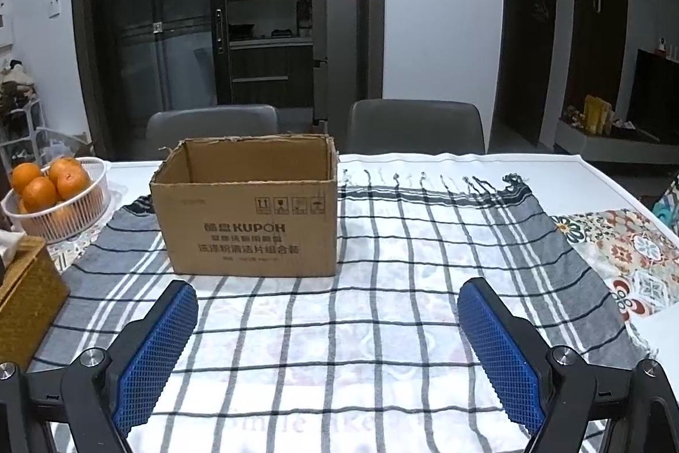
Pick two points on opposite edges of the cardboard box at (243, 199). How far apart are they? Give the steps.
True size ≈ 20.6 cm
Opposite edges: (243, 136), (243, 277)
Size in the image = 277 − 136 = 141 px
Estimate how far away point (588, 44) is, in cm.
207.9
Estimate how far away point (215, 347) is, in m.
0.357
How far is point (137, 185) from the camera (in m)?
0.717
